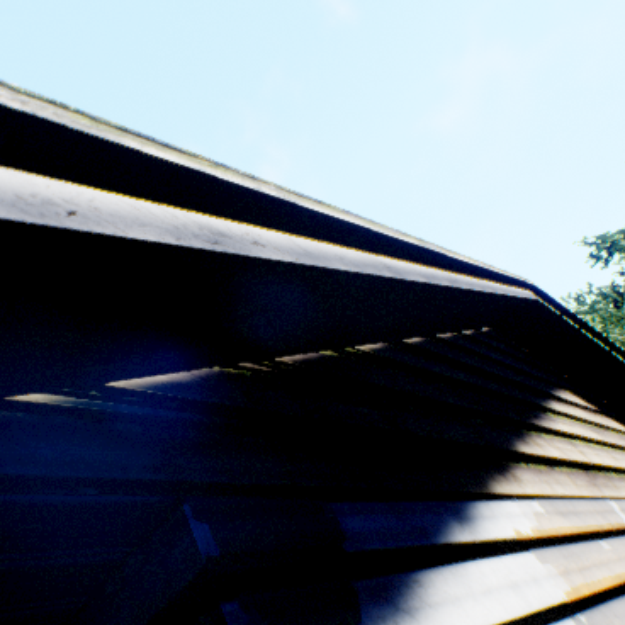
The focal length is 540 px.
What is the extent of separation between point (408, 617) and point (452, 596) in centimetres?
27

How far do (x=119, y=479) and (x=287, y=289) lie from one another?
1.98 feet

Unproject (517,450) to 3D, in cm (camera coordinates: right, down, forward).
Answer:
(112, 79, 324)

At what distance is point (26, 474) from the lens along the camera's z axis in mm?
954

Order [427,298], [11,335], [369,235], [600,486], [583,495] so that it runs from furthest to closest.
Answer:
[600,486] → [583,495] → [427,298] → [369,235] → [11,335]

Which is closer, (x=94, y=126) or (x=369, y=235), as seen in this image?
(x=94, y=126)

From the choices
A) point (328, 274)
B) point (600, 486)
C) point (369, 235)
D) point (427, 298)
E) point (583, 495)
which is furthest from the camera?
point (600, 486)

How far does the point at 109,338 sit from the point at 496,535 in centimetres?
171

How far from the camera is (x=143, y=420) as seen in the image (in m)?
1.31

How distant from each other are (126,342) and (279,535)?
1.99 feet

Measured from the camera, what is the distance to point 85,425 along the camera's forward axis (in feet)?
3.80

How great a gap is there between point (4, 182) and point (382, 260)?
152cm

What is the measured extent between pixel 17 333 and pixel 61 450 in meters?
0.27

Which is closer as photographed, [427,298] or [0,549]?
[0,549]

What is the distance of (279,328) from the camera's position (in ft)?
6.22

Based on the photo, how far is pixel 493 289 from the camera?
3838mm

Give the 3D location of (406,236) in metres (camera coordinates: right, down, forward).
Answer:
(0.36, -0.30, 2.27)

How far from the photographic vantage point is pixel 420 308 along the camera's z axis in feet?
10.5

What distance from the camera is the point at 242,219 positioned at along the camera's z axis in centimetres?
124

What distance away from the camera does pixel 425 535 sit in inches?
71.0

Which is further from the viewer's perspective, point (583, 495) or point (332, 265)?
point (583, 495)

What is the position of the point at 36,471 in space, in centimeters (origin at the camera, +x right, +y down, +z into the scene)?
(-54, 31, 98)

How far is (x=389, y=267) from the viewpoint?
6.66ft
